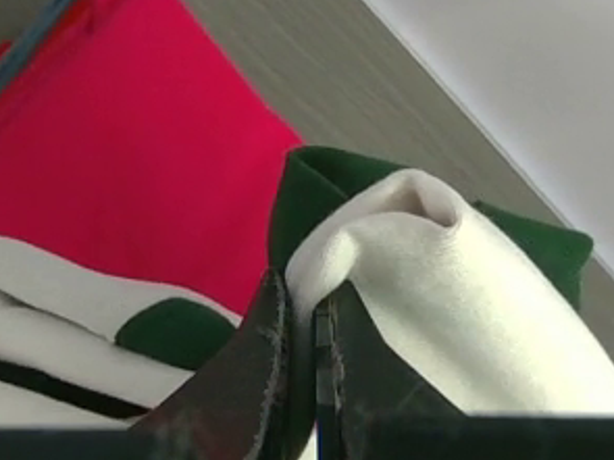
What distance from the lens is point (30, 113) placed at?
1.240ft

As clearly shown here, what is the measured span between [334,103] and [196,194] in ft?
0.816

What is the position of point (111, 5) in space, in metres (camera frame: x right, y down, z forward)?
(-0.099, -0.114, 0.410)

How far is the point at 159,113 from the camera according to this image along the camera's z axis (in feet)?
1.363

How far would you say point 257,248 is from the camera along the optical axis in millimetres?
444

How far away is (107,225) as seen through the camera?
1.296ft

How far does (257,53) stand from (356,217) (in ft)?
1.601

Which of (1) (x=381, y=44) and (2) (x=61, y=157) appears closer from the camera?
(2) (x=61, y=157)

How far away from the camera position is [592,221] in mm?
797

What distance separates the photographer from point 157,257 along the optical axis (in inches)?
16.07

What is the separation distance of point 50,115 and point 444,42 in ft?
1.306

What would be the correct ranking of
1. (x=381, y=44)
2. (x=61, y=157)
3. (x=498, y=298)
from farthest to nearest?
(x=381, y=44) > (x=61, y=157) > (x=498, y=298)

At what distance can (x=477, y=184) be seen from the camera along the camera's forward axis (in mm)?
734

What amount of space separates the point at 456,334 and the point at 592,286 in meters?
0.728

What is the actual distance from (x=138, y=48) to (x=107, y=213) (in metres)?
0.086

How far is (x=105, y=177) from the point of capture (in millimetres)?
396

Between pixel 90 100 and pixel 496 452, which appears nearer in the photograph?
pixel 496 452

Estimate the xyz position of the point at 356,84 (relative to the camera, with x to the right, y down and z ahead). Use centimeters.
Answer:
(4.1, -11.9, 66.1)

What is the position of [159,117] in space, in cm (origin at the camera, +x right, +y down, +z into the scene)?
(-7.5, -5.7, 41.5)

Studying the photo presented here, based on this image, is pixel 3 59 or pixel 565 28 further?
pixel 565 28

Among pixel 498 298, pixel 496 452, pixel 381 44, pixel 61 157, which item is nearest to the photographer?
pixel 496 452

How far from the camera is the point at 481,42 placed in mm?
664

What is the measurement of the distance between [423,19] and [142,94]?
1.100ft
